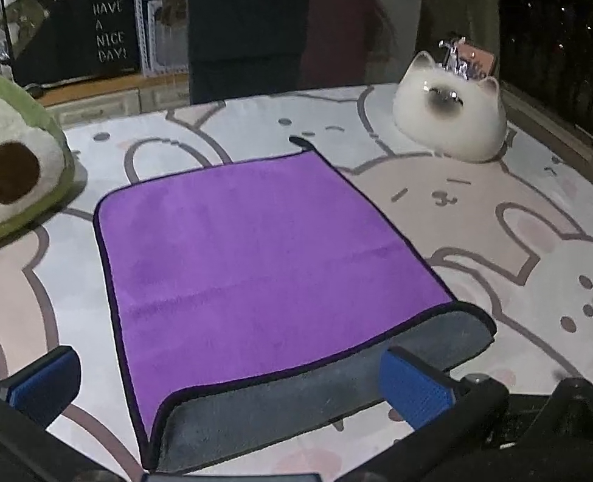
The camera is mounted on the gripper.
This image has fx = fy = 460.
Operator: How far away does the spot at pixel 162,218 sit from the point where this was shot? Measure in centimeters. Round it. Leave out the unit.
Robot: 45
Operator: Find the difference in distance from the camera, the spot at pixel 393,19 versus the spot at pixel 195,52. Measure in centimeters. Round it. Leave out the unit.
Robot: 116
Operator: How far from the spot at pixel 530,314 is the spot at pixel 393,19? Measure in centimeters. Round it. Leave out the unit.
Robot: 237
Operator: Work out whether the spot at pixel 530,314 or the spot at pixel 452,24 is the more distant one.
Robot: spot at pixel 452,24
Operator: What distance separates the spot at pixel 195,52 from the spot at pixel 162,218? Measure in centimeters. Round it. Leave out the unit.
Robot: 90
